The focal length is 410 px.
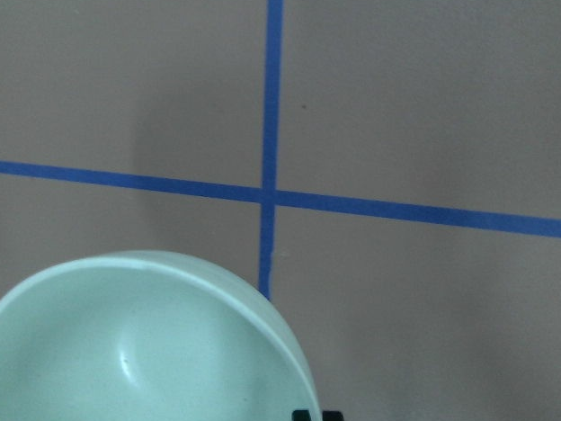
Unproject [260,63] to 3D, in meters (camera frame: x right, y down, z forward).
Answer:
(-0.012, -0.090, 0.253)

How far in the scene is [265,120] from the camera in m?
0.259

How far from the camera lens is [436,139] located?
0.233 m

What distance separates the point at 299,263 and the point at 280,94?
0.108 metres

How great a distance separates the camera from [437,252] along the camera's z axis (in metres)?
0.245

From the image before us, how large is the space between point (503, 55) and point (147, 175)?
23.0 centimetres

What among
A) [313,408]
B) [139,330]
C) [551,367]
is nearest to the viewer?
[313,408]

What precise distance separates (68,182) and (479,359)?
306 mm

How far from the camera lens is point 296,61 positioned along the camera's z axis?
0.246 m

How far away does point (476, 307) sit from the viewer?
24.4 cm

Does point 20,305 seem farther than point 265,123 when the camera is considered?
No

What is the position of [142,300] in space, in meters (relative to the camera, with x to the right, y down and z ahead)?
(-0.062, 0.041, 0.188)

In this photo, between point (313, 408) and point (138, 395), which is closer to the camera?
point (313, 408)

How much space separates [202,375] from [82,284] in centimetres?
6.9

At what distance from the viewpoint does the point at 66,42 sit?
11.32 inches

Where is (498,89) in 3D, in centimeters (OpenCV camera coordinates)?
(11.6, -6.4, 22.0)

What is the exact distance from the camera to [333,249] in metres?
0.263

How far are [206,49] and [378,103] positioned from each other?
0.113 metres

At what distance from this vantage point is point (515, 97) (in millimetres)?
218

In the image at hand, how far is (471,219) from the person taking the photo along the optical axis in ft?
0.774

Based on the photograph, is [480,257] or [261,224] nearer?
[480,257]

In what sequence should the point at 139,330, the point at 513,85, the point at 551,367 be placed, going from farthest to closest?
1. the point at 551,367
2. the point at 513,85
3. the point at 139,330

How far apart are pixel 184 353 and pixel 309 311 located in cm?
10.3
